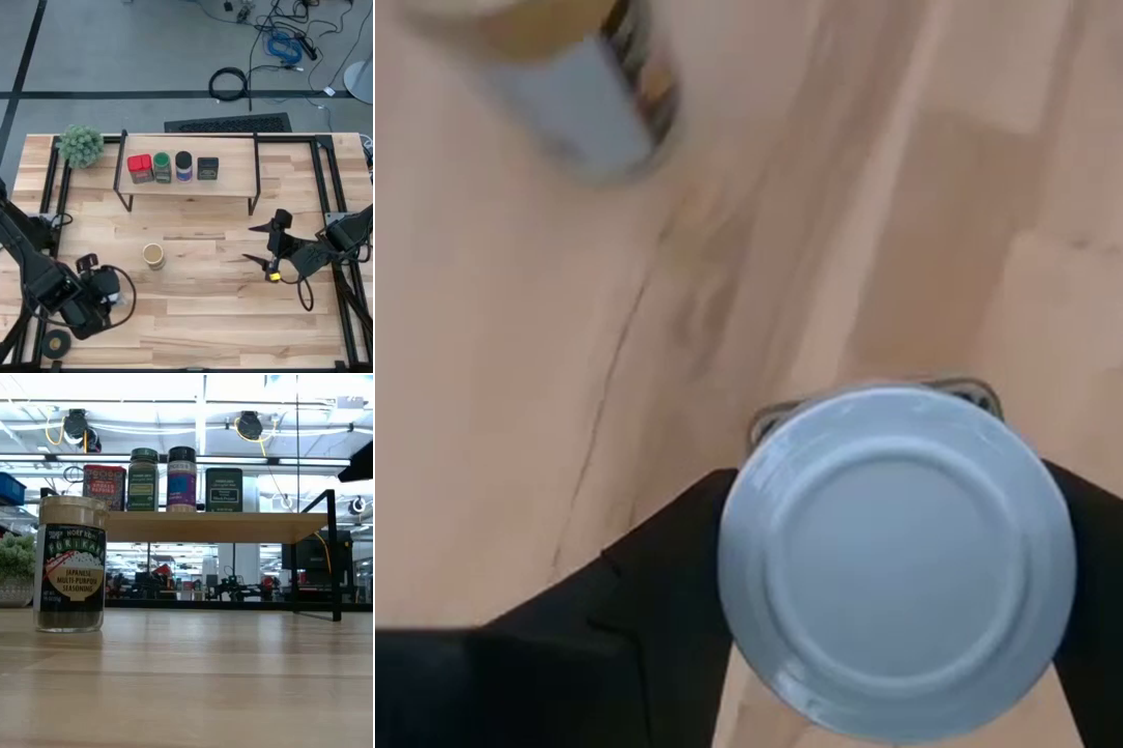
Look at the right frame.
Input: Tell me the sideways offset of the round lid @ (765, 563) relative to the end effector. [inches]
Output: I'd say 0.6 inches left.
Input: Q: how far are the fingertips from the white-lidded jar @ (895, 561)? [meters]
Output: 0.028 meters in a straight line.
